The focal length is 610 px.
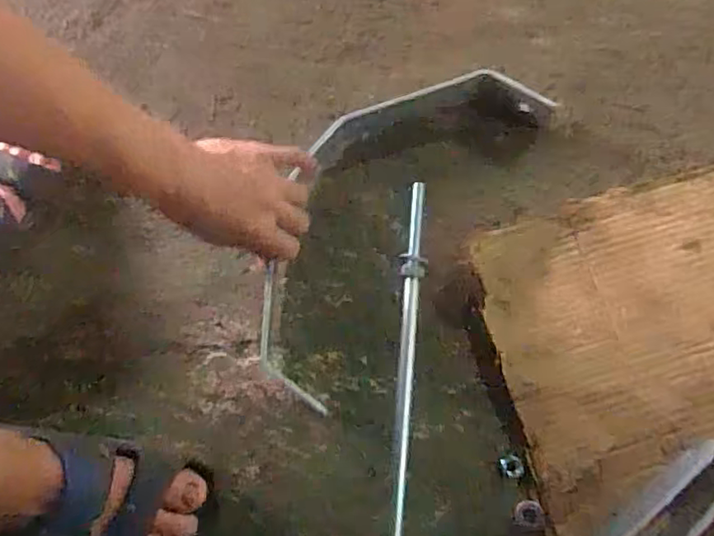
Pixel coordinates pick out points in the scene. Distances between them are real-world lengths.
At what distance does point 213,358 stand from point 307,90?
30.4cm

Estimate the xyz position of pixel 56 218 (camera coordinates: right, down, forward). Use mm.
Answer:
(-297, -49, 600)

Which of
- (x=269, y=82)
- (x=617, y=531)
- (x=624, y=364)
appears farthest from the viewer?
(x=269, y=82)

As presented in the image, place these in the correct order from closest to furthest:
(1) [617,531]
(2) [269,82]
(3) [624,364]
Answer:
(1) [617,531] < (3) [624,364] < (2) [269,82]

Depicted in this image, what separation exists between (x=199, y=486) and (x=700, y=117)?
2.076ft

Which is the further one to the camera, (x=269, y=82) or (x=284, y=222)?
(x=269, y=82)

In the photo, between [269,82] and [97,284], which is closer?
[97,284]

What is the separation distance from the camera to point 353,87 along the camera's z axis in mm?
667

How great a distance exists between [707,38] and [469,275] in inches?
15.85

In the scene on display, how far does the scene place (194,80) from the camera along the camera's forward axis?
0.675m

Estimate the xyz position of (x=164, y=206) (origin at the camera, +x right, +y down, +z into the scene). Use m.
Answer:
(-0.159, -0.051, 0.503)

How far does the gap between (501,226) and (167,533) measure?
1.384 feet

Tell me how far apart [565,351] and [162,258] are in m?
0.408

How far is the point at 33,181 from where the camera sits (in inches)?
23.52

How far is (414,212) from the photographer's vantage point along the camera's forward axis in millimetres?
517

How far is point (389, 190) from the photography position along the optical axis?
636 millimetres

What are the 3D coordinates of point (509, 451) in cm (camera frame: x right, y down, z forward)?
(14.1, 17.0, 56.2)

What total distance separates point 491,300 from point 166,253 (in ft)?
1.082

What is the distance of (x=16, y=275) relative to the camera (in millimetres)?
588

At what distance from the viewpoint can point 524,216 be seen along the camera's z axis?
0.615 meters

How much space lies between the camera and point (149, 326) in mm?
605

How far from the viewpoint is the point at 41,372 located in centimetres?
57.9

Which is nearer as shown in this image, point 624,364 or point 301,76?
point 624,364
